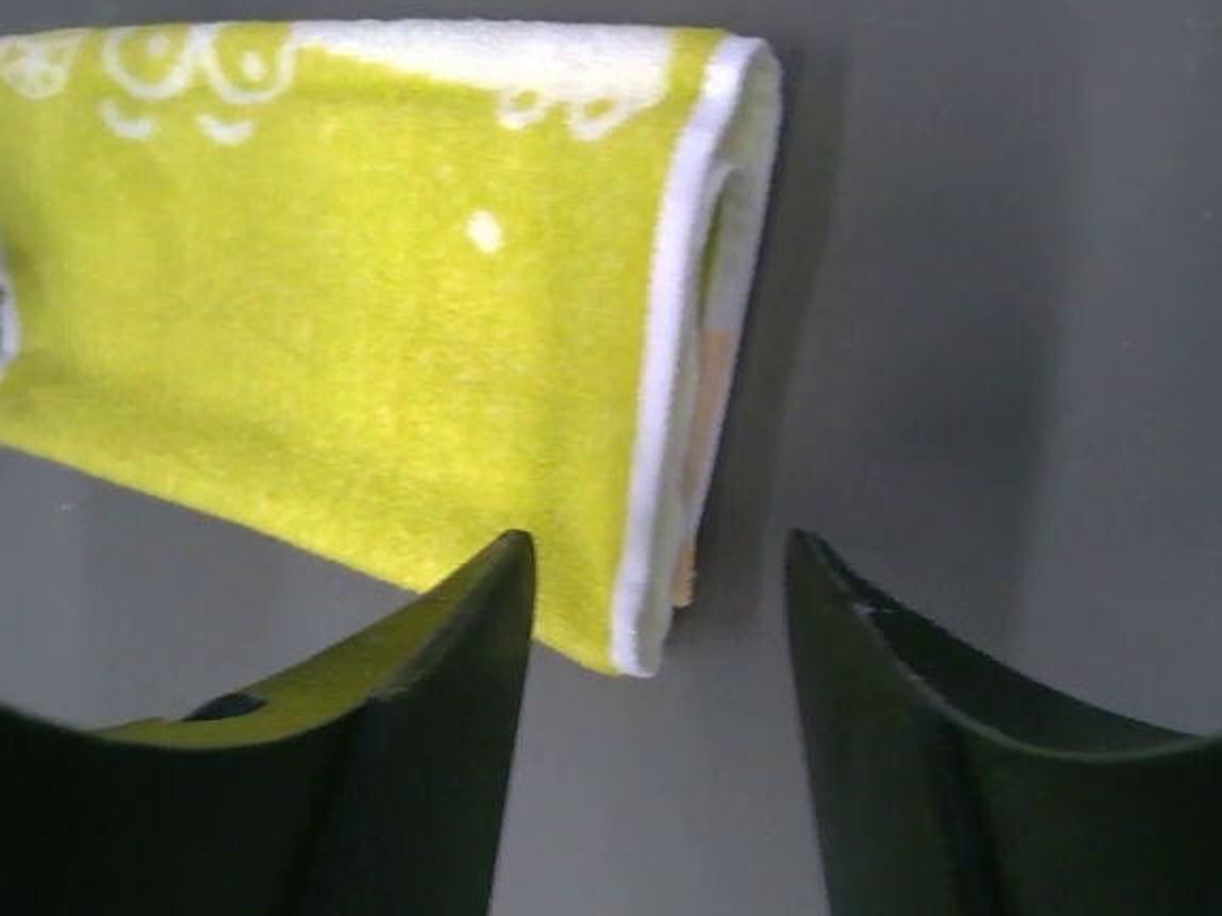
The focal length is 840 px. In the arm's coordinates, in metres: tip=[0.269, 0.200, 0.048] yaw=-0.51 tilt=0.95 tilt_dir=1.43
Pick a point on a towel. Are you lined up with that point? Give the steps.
Towel: at (379, 294)
Spot straight below the gripper: (710, 533)
Gap right in the picture ≈ -0.079 m
Gap up in the picture ≈ 0.052 m
Picture right, in the arm's axes = (cos(yaw), sin(yaw)) = (cos(-0.51), sin(-0.51)) = (0.873, -0.488)
Picture up, in the arm's axes = (-sin(yaw), cos(yaw)) = (0.488, 0.873)
Move = gap right × picture right + gap up × picture up = -0.079 × (0.873, -0.488) + 0.052 × (0.488, 0.873) = (-0.044, 0.084) m
Target = tip + move = (0.269, 0.200) + (-0.044, 0.084) = (0.225, 0.284) m
Length of the move = √((-0.044)² + 0.084²) = 0.095 m
Lined up (within 0.02 m)? 0.095 ≥ 0.02, so no
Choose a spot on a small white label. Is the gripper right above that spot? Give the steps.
Small white label: at (7, 283)
Spot straight below the gripper: (710, 533)
Gap right in the picture ≈ -0.228 m
Gap up in the picture ≈ 0.064 m
Picture right, in the arm's axes = (cos(yaw), sin(yaw)) = (cos(-0.51), sin(-0.51)) = (0.873, -0.488)
Picture up, in the arm's axes = (-sin(yaw), cos(yaw)) = (0.488, 0.873)
Move = gap right × picture right + gap up × picture up = -0.228 × (0.873, -0.488) + 0.064 × (0.488, 0.873) = (-0.168, 0.167) m
Target = tip + move = (0.269, 0.200) + (-0.168, 0.167) = (0.101, 0.367) m
Length of the move = √((-0.168)² + 0.167²) = 0.237 m
Lined up (within 0.02 m)? 0.237 ≥ 0.02, so no
